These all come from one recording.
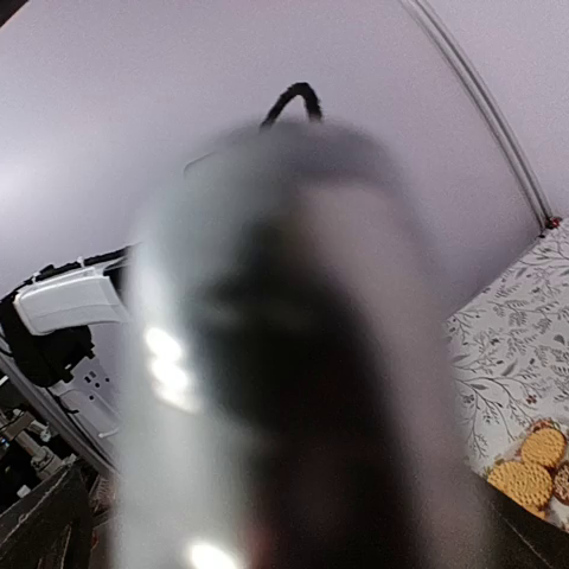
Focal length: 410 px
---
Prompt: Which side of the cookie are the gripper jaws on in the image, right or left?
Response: Left

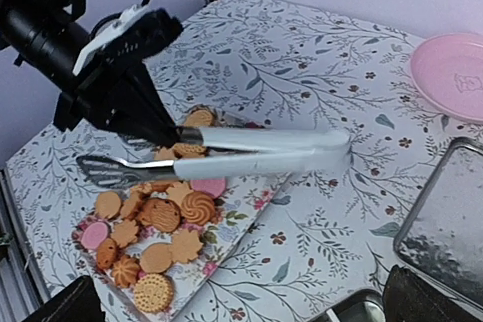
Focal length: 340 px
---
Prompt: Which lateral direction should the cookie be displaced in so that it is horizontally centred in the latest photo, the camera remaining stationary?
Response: Right

